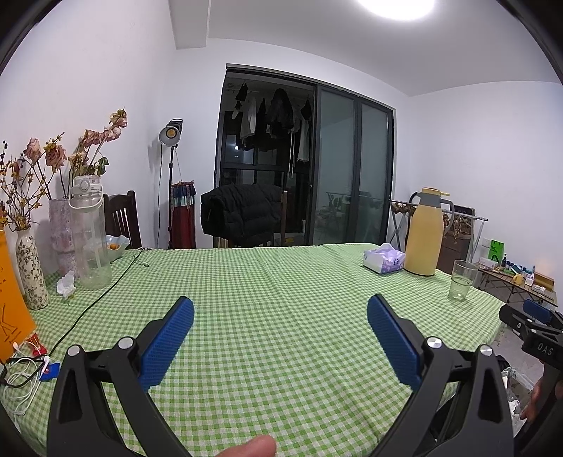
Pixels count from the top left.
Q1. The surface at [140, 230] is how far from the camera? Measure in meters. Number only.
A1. 1.44

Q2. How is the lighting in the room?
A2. Bright, from a ceiling light

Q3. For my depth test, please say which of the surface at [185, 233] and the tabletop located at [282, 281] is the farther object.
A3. surface at [185, 233]

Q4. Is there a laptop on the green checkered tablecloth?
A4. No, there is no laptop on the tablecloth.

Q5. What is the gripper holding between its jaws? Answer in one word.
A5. Nothing

